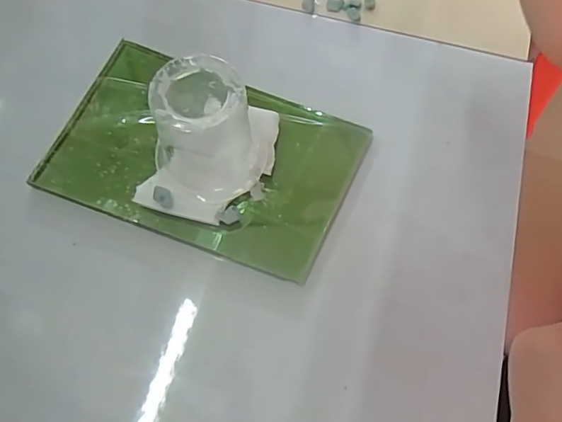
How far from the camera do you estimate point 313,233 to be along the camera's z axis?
0.527ft

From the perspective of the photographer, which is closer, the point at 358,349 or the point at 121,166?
the point at 358,349

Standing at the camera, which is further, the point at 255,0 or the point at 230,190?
the point at 255,0

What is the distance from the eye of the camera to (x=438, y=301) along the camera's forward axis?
0.156 m

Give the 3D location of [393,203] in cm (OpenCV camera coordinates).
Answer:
(4.0, -0.3, 16.9)

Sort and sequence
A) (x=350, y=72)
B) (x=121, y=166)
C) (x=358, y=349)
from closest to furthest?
(x=358, y=349)
(x=121, y=166)
(x=350, y=72)

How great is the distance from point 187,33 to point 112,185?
7.4 centimetres

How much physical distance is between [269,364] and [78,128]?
10.9 centimetres

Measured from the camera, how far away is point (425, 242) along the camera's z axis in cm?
16.4

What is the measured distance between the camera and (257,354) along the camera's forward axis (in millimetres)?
150

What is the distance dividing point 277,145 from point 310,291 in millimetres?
53

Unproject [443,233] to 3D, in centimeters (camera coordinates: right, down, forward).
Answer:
(5.6, 0.8, 16.5)

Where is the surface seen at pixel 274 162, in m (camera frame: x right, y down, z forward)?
(-0.002, -0.017, 0.169)

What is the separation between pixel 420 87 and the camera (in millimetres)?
188

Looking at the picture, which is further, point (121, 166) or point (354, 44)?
point (354, 44)

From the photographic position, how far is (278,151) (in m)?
0.171

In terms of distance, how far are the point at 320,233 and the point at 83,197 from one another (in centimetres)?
8.2

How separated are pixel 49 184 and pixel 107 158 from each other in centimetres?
2.1

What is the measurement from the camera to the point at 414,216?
0.549ft

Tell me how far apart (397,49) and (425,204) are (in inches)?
2.76

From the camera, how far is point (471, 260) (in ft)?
0.528

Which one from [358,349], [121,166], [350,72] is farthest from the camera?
[350,72]

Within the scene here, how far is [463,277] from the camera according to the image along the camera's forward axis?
0.159 m
